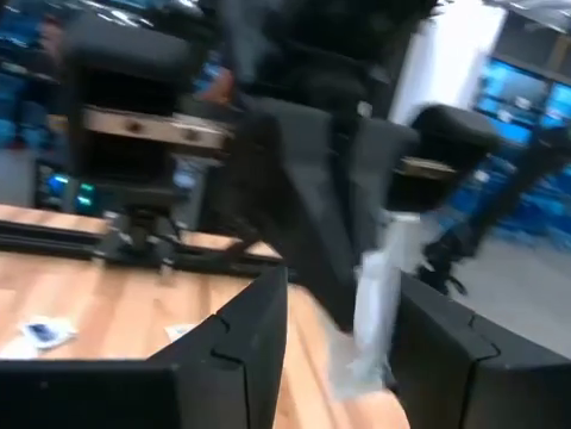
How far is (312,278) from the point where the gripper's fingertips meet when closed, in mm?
27

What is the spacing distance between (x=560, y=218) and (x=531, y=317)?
2403 mm

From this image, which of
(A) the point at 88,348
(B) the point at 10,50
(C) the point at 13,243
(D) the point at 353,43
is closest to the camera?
(D) the point at 353,43

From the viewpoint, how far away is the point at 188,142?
152 millimetres

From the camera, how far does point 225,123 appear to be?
0.154 metres

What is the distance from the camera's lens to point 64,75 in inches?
4.60

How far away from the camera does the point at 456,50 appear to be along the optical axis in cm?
373.6

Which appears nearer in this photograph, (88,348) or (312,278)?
(312,278)

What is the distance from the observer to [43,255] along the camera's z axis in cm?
62.0

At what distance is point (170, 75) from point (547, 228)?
18.165 feet

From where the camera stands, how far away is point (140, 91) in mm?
137

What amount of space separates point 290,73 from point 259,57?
1.3cm

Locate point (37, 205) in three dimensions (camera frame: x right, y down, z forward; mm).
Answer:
(-1432, -52, 2259)

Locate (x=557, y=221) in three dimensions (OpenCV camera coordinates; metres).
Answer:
(3.325, 0.079, 4.561)

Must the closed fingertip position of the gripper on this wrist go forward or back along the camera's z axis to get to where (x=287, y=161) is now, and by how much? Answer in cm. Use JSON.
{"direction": "forward", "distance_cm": 2.5}

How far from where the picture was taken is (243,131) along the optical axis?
0.451ft

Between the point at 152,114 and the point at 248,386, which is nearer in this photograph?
the point at 248,386

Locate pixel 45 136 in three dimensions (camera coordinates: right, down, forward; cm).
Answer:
(-226.8, -73.8, 370.3)

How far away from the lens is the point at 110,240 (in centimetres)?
67.3

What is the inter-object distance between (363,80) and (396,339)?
0.114 m

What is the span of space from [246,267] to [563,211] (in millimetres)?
5154

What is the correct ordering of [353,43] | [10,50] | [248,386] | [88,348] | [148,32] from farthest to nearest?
[10,50]
[88,348]
[353,43]
[148,32]
[248,386]

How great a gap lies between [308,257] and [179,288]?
525 millimetres

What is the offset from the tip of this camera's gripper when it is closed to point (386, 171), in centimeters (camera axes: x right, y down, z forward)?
(2.6, -3.7, 4.2)

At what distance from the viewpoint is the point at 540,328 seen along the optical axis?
2684 mm

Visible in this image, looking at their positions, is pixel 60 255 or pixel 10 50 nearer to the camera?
pixel 60 255

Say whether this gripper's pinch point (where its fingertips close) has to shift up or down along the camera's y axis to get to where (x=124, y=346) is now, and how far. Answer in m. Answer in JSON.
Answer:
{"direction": "down", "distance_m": 0.138}
